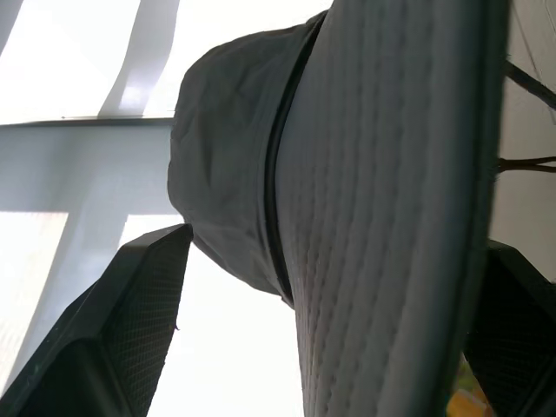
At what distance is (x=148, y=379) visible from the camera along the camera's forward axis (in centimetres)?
7.4

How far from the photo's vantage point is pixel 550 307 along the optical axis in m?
0.061

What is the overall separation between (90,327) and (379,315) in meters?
0.048

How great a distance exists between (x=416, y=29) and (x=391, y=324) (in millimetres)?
40

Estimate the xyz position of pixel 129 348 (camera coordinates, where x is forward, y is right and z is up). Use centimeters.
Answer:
(6.6, -2.9, -2.7)

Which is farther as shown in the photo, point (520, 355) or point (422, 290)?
point (520, 355)

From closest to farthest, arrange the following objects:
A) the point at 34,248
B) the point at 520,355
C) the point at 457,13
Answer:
the point at 457,13
the point at 520,355
the point at 34,248

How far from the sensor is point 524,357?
65 mm

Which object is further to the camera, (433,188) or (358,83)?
(358,83)

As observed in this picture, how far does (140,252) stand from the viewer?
74mm

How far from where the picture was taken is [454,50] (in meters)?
0.040

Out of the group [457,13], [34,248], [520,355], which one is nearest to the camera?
[457,13]

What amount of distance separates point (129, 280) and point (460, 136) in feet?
0.202

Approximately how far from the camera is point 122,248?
3.00 inches

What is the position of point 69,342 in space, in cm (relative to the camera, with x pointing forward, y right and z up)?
(5.7, -3.5, -2.2)

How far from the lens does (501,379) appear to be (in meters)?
0.070

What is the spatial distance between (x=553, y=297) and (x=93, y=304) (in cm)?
8.6

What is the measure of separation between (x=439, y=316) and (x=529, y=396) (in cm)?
4.0

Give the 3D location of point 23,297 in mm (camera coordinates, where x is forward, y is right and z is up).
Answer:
(833, -629, -217)

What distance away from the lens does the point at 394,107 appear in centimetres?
4.9

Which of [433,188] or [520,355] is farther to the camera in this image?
[520,355]

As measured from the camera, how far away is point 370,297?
54 mm

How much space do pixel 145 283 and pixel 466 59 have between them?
68mm
